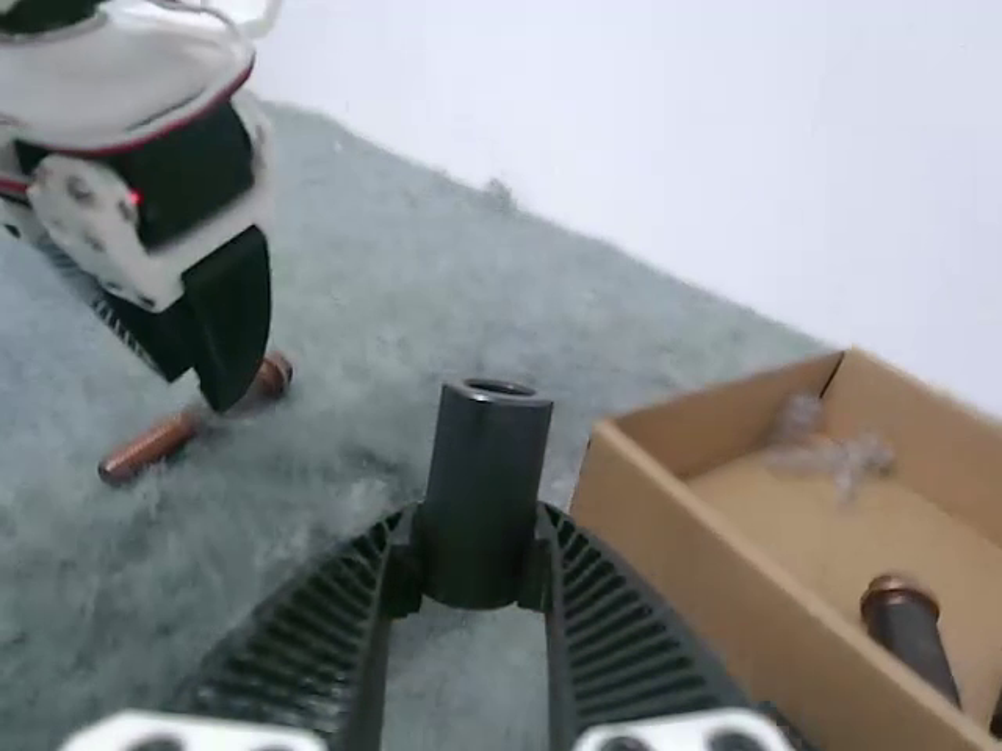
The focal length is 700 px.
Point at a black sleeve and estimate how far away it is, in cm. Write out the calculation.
Location: (481, 471)
Edge pixels: (428, 485), (537, 503)
Span in pixels = √((537 - 428)² + (503 - 485)²) = 110 px
Actual span ≈ 1.9 cm
Depth = focal length × actual span / span in pixels = 700 × 1.9 / 110 = 12.1 cm
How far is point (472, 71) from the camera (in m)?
0.522
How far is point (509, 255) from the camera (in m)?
0.438
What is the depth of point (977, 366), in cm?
38.4
